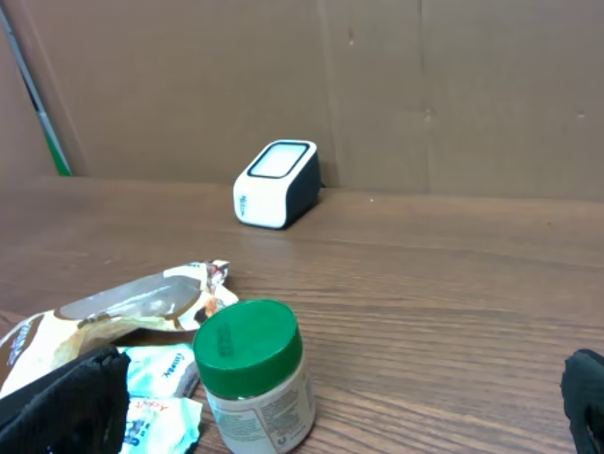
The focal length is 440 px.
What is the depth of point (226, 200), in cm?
71.6
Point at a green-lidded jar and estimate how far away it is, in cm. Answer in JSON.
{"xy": [247, 344], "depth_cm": 26.4}
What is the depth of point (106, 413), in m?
0.087
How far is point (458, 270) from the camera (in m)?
0.459
